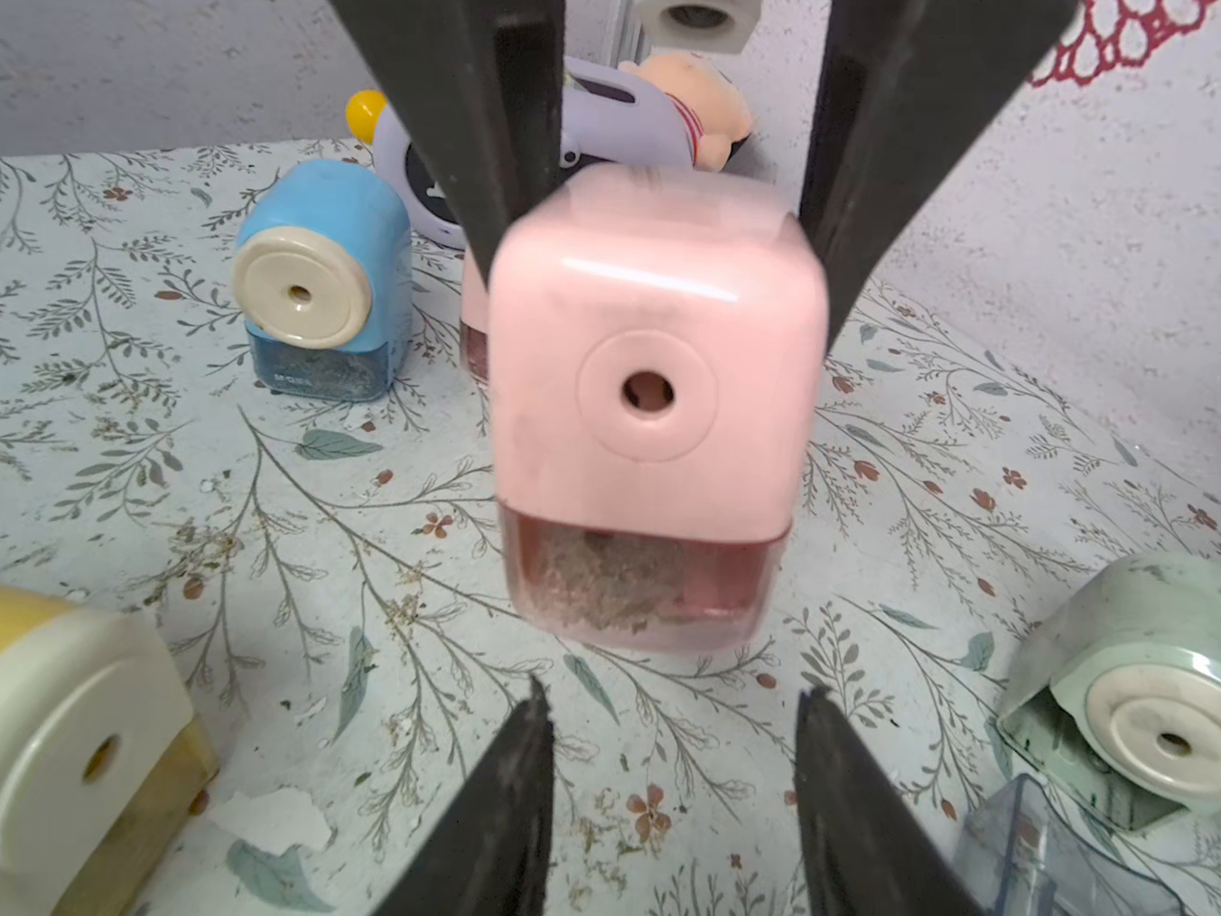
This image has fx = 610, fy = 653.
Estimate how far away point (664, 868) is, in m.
0.187
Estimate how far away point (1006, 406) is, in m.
0.451
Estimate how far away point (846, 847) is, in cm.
7.5
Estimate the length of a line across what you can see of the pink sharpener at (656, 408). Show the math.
Real size ≈ 5.0 cm
Opposite edges: (490, 396), (810, 420)
Size in pixels = sqrt((810 - 490)^2 + (420 - 396)^2) = 321 px
